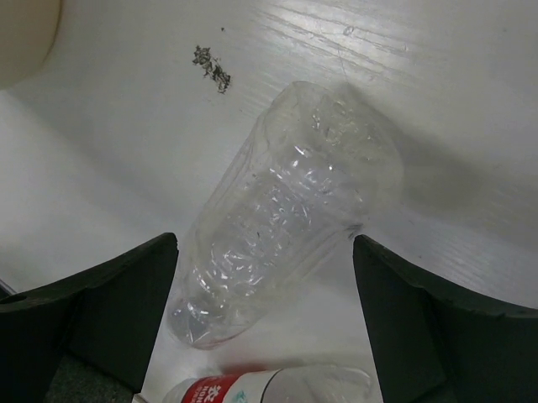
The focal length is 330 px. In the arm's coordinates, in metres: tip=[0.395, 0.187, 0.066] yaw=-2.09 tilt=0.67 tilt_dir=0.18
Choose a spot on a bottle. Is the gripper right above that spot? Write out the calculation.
Bottle: pixel (318, 163)
Going straight down, the gripper lands at: (301, 208)
Offset right in the image ~ 0.007 m
Offset up in the image ~ 0.026 m
Image right, in the arm's axes = (cos(yaw), sin(yaw)) = (cos(-2.09), sin(-2.09)) = (-0.496, -0.868)
Image up, in the arm's axes = (-sin(yaw), cos(yaw)) = (0.868, -0.496)
Move = offset right * image right + offset up * image up = 0.007 * (-0.496, -0.868) + 0.026 * (0.868, -0.496) = (0.019, -0.019) m
Target = tip + move = (0.395, 0.187) + (0.019, -0.019) = (0.414, 0.168) m
Distance to move = sqrt(0.019**2 + (-0.019)**2) = 0.027 m
Lined up (within 0.02 m)? 0.027 >= 0.02, so no
